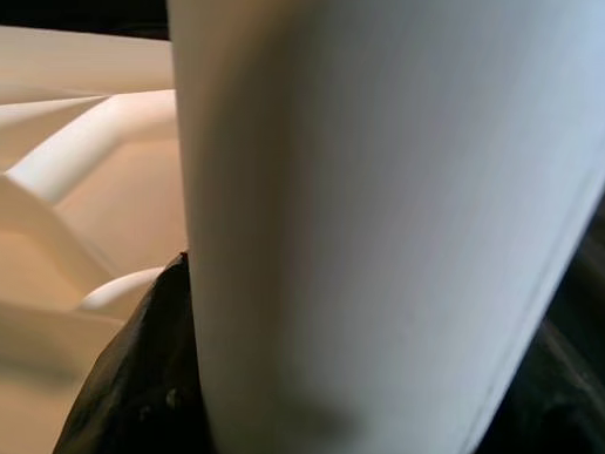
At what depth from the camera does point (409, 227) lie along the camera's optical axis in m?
0.053

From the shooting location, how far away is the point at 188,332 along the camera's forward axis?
0.064m

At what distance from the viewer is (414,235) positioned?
5.3 cm

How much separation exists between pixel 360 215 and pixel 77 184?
20.1cm

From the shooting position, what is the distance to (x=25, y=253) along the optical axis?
18.2 cm

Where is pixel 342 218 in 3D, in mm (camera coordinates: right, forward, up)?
(4, 52, 1)

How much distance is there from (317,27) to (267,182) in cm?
1.7

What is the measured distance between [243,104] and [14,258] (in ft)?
0.554

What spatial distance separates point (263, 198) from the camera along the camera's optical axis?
5.4 centimetres

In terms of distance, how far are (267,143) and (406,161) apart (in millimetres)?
15

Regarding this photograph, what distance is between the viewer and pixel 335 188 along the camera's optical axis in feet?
0.167

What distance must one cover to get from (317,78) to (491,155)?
0.066 feet

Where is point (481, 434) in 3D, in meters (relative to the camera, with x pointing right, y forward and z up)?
(0.022, 0.061, -0.026)

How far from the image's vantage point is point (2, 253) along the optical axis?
7.16 inches

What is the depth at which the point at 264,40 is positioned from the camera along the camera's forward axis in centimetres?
4.7

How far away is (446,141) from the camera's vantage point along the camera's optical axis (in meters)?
0.049

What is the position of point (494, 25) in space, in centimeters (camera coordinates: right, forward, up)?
(1.8, 4.4, 1.9)
